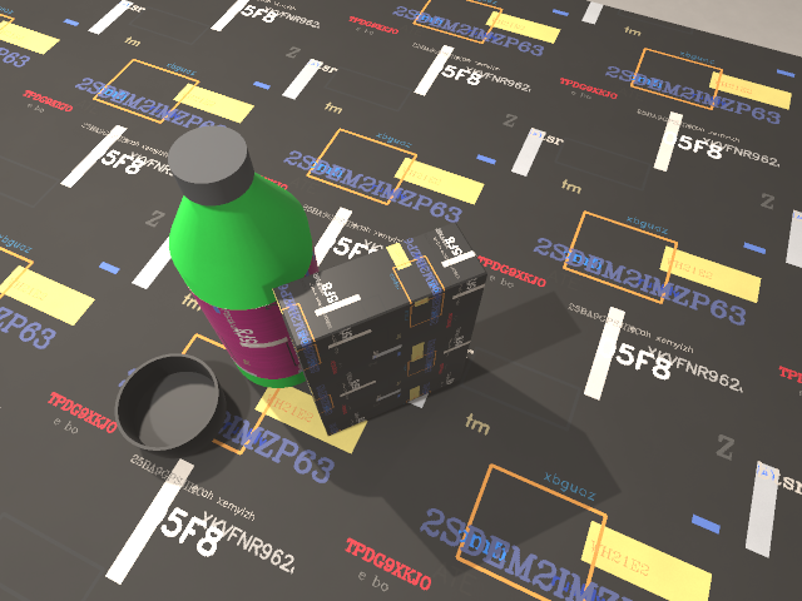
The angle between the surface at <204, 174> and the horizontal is 0 deg.
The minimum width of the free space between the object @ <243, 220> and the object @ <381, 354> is 0.008 m.
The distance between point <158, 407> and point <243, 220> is 0.162 m.
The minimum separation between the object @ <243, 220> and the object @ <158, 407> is 0.013 m.
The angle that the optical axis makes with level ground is 60 deg.
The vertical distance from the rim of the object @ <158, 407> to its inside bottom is 0.020 m.
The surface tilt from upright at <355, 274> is 90 deg.
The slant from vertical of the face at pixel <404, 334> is 0 deg.
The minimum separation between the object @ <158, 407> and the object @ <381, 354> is 0.048 m.
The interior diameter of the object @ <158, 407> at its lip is 0.053 m.
